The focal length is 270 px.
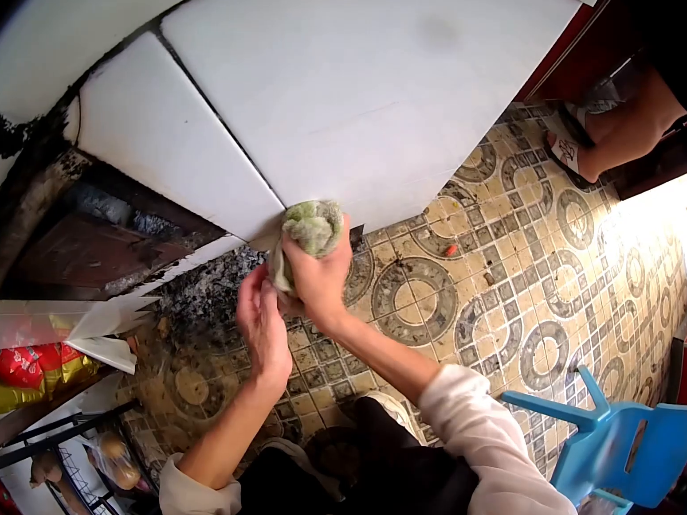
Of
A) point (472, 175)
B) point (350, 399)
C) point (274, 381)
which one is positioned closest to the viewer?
point (274, 381)

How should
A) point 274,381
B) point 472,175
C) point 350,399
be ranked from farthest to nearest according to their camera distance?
point 472,175, point 350,399, point 274,381

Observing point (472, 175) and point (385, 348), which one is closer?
point (385, 348)

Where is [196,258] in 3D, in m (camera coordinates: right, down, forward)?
(-0.193, -0.001, 0.324)

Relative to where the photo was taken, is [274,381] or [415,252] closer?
[274,381]

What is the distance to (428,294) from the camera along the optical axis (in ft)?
1.94

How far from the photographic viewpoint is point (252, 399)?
0.841 feet

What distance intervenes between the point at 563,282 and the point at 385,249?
0.54 metres

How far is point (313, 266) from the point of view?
11.75 inches

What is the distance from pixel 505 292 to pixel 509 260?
0.08 m

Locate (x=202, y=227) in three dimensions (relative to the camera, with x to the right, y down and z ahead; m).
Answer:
(-0.162, -0.037, 0.285)

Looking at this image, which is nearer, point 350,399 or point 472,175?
point 350,399

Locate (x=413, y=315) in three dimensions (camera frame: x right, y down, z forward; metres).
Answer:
(0.155, 0.127, 0.585)

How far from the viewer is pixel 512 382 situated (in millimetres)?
553

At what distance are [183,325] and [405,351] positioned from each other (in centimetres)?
56.0

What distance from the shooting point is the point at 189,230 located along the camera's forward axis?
0.28 metres

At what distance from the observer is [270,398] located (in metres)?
0.27

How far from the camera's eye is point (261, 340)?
0.28 metres

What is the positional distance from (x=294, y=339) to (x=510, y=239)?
1.921ft

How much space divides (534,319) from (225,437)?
0.72 m

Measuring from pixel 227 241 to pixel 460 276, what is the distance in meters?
0.51

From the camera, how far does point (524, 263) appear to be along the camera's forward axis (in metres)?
0.60

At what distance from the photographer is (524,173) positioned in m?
0.63
